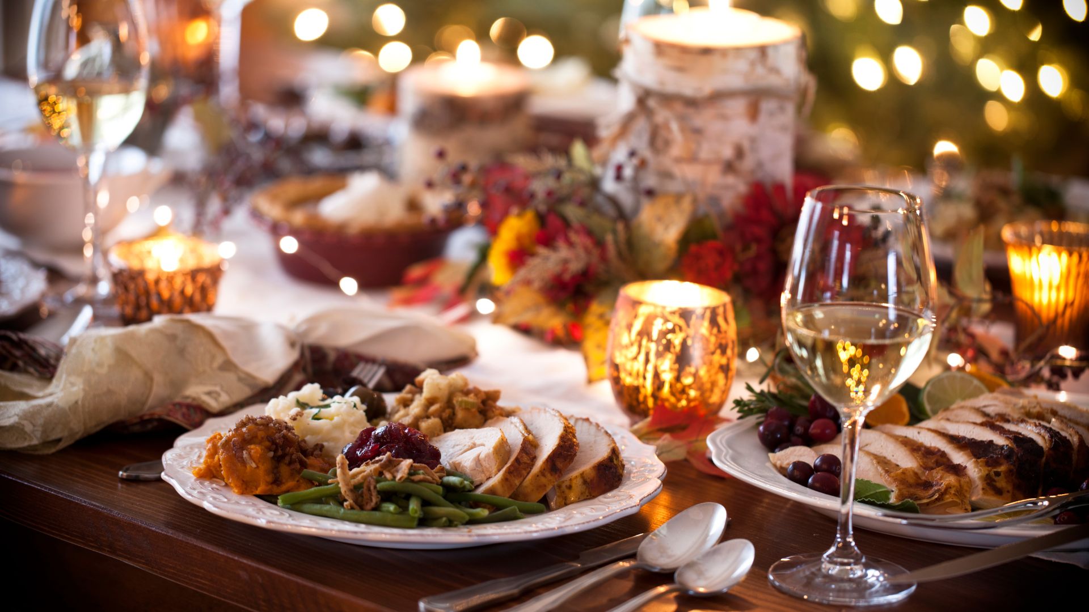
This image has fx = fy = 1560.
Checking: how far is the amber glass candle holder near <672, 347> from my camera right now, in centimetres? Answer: Roughly 105.4 centimetres
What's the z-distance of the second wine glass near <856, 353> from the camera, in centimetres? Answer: Roughly 85.1 centimetres
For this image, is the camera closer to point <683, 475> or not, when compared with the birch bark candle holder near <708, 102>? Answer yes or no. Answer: Yes
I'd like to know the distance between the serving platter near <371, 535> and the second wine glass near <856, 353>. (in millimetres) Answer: Roughly 285 millimetres
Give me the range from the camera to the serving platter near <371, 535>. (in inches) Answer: Roughly 34.2 inches
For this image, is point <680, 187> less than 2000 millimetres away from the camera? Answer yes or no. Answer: Yes
